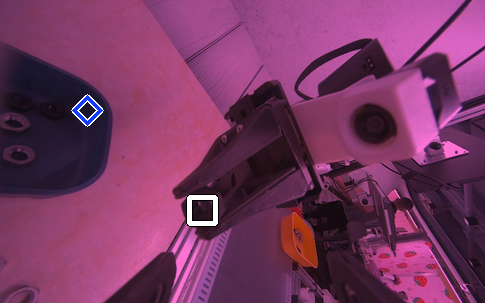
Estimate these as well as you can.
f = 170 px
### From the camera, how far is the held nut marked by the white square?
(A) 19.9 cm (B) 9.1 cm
B

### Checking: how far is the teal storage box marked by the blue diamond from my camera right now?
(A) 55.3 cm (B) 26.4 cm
B

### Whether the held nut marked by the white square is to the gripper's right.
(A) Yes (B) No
B

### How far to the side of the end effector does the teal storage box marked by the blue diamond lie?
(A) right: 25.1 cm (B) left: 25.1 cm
B

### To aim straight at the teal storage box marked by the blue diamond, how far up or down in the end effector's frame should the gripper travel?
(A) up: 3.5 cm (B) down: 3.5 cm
A

